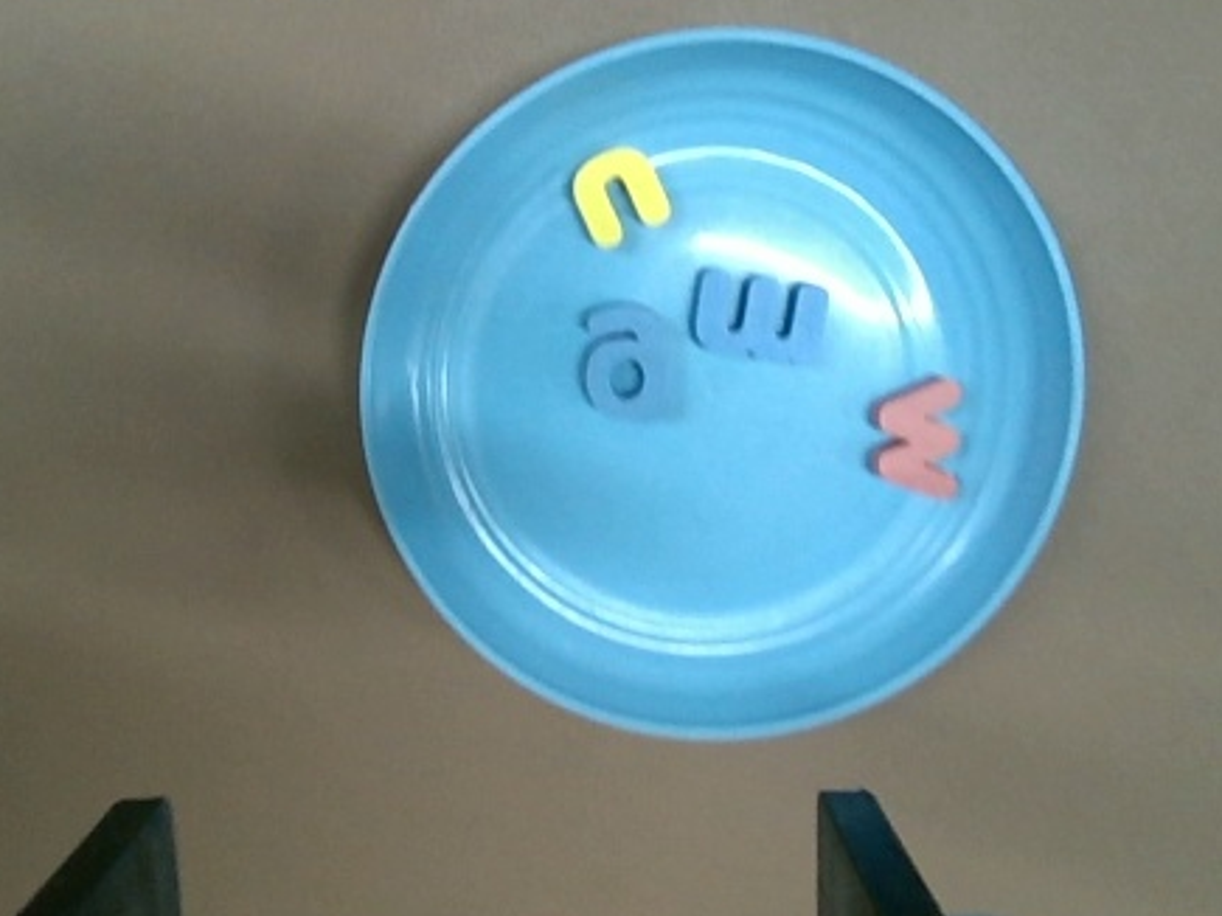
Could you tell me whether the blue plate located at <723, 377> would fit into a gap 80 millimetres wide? Nope.
